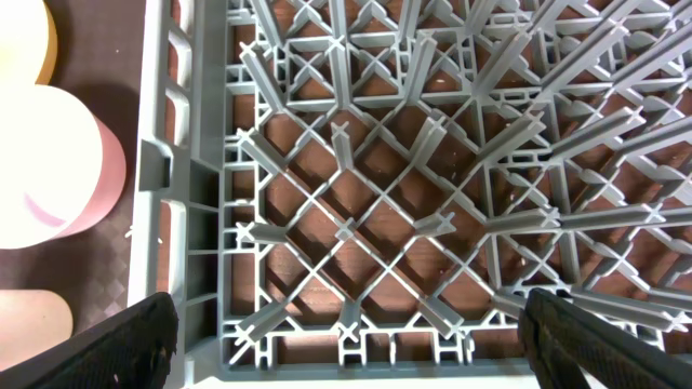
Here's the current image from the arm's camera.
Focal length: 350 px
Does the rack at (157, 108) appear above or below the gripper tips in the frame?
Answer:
Above
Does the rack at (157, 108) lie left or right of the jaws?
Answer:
Left
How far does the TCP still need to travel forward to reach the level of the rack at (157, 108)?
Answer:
About 12.6 centimeters
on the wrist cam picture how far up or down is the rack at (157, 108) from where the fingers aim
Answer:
3.3 centimeters up
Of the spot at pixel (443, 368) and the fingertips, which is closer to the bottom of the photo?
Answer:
The spot at pixel (443, 368)
